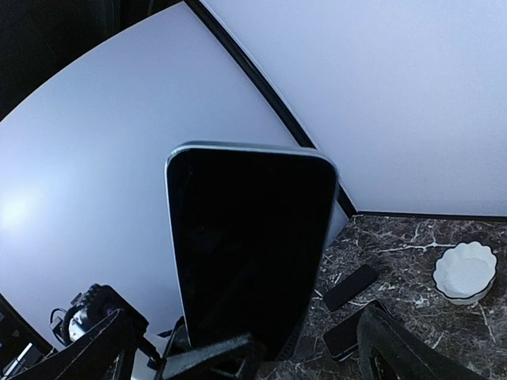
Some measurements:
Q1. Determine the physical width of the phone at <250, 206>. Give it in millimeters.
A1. around 70 millimeters

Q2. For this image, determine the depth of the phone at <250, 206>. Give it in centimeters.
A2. around 11.4 centimeters

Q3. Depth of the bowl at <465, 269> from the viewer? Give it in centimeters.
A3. around 41.1 centimeters

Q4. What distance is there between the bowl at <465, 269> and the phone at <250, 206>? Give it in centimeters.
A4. around 55.5 centimeters

